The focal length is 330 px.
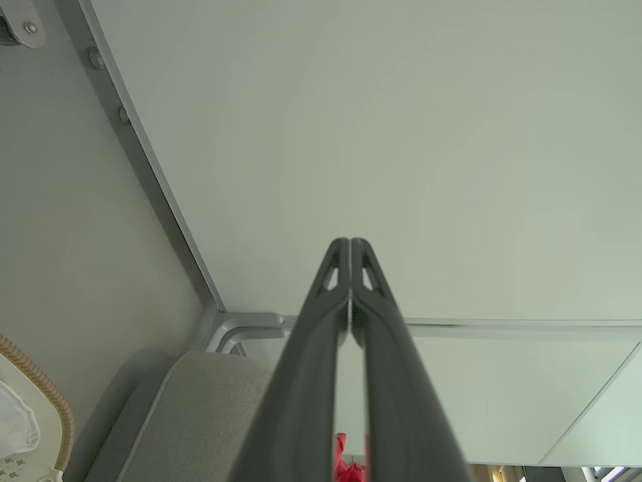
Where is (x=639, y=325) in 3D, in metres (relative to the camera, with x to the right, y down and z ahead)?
(0.772, 0.208, 0.720)

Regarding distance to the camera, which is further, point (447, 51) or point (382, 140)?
point (382, 140)

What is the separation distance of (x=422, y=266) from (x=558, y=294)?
1.051 ft

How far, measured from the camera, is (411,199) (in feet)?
2.035

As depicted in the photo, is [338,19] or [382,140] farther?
[382,140]

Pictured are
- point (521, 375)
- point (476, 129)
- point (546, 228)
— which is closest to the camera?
point (476, 129)

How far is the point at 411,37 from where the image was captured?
1.469 feet

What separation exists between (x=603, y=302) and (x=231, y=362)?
0.845 meters

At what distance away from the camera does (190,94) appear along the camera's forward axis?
1.807ft

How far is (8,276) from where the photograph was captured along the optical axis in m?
0.460

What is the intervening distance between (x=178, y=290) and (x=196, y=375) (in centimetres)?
27.5

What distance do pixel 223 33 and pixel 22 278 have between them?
46.5 cm

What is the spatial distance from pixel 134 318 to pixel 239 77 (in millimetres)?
529

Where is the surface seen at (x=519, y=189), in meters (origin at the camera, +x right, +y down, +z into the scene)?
(0.362, -0.093, 0.563)

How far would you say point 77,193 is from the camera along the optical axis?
568mm

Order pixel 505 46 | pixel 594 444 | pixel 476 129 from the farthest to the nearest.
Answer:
1. pixel 594 444
2. pixel 476 129
3. pixel 505 46

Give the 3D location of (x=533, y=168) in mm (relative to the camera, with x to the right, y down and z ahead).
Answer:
(369, -126, 533)

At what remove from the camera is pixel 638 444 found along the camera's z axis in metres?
1.096

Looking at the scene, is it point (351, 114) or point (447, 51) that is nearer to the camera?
point (447, 51)

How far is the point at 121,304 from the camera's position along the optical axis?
666mm

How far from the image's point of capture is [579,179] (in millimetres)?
529

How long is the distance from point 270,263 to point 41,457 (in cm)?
49.8

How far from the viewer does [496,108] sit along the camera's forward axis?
0.484 m
